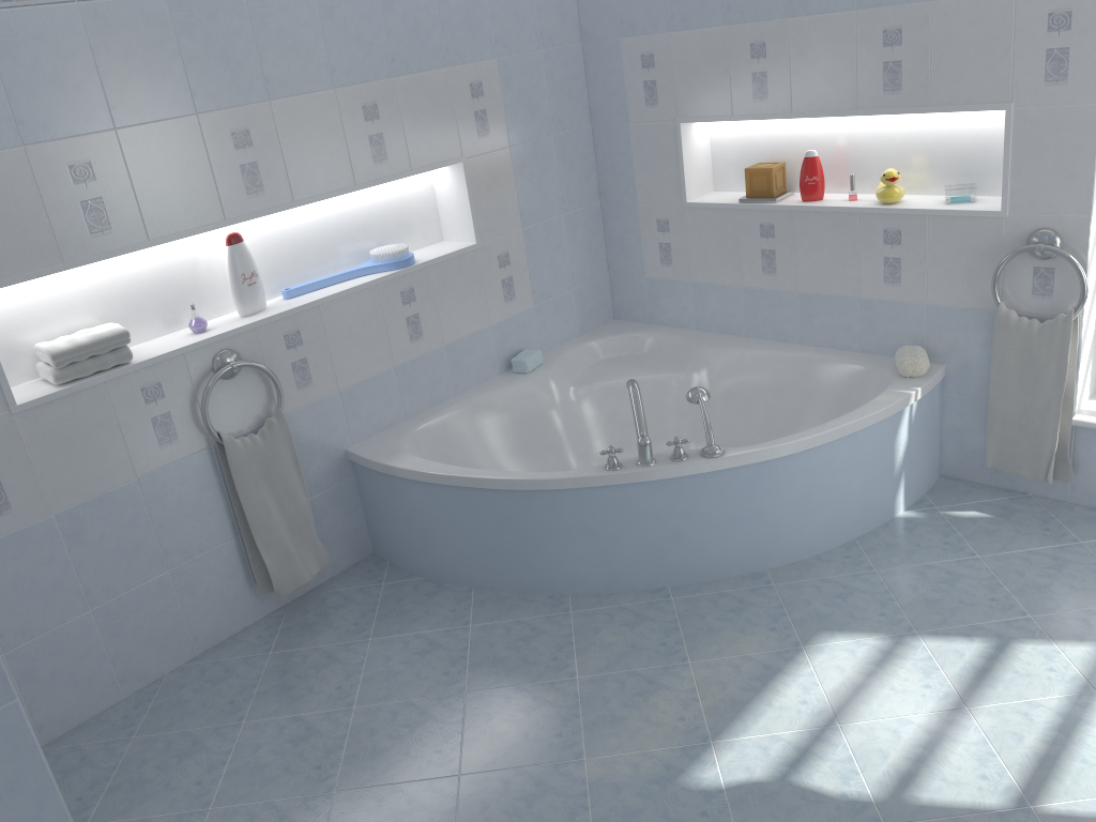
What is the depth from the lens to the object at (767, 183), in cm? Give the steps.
Opposite edges: (745, 181), (786, 181)
Real size across the line of sight ≈ 16.3 cm
Apparent size = 786 - 745 = 41 px
Focal length ≈ 950 px
Depth = focal length · real size / apparent size = 950 · 16.3 / 41 = 377.7 cm
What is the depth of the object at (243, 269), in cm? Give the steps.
Opposite edges: (233, 232), (253, 314)
Real size across the line of sight ≈ 28.3 cm
Apparent size = √((253 - 233)² + (314 - 232)²) = 84 px
Depth = focal length · real size / apparent size = 950 · 28.3 / 84 = 320.1 cm
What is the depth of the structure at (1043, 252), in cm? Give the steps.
Opposite edges: (991, 285), (1087, 285)
Real size across the line of sight ≈ 31.2 cm
Apparent size = 1087 - 991 = 96 px
Depth = focal length · real size / apparent size = 950 · 31.2 / 96 = 308.8 cm
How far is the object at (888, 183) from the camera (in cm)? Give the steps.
Opposite edges: (890, 168), (890, 203)
Real size across the line of sight ≈ 12.7 cm
Apparent size = 203 - 168 = 35 px
Depth = focal length · real size / apparent size = 950 · 12.7 / 35 = 344.7 cm
